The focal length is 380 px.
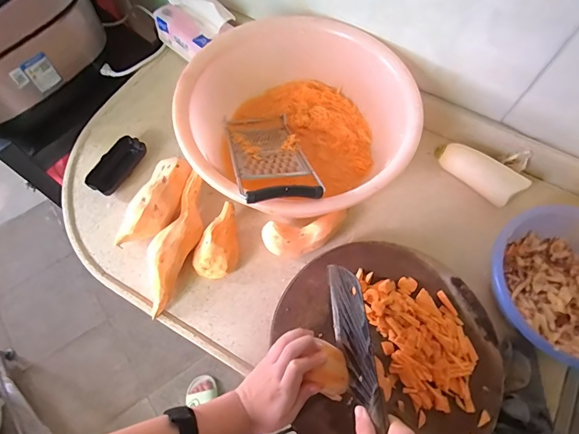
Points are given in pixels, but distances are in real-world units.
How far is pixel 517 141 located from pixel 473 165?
0.318ft

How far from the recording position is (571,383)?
52.7 cm

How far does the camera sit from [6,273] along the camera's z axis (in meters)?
1.47

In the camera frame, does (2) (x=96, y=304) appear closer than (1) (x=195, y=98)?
No

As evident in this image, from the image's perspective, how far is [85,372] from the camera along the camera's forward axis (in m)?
1.29

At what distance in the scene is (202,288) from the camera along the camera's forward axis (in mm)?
573

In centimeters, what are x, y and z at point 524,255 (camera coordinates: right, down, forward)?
(37.1, 6.0, 59.3)

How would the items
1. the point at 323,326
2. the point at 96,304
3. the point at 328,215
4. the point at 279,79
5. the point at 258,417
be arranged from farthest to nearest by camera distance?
the point at 96,304, the point at 279,79, the point at 328,215, the point at 323,326, the point at 258,417

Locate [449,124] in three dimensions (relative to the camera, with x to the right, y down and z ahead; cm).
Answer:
(28.4, -16.5, 66.8)

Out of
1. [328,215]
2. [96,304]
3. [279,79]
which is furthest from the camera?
[96,304]

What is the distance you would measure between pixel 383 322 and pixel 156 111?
1.780ft

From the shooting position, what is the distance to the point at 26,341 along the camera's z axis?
136.8 centimetres

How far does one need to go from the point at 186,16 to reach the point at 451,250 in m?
0.64

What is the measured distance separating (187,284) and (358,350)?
27.6 cm

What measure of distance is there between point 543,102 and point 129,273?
2.253 ft

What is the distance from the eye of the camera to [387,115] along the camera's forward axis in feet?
2.03

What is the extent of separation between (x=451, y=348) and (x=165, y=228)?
431 millimetres

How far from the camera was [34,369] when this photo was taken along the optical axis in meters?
1.30

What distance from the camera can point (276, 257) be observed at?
0.59 metres

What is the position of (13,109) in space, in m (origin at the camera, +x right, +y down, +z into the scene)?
(-0.476, -0.185, 0.648)

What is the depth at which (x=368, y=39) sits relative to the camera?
0.61 meters

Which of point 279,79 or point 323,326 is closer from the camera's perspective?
point 323,326

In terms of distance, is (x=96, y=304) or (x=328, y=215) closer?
(x=328, y=215)
